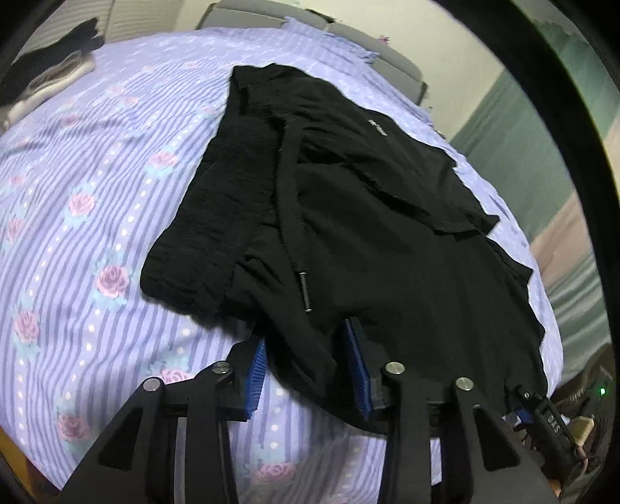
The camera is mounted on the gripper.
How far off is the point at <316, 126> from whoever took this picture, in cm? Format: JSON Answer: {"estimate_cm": 18.8}
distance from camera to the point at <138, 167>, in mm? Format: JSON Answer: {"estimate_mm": 125}
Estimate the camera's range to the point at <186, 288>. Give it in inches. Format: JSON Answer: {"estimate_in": 4.0}
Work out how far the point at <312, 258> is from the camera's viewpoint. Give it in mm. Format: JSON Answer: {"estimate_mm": 126}
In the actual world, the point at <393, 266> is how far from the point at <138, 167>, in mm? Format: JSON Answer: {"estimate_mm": 185}
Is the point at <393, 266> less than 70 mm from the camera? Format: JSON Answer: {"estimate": false}
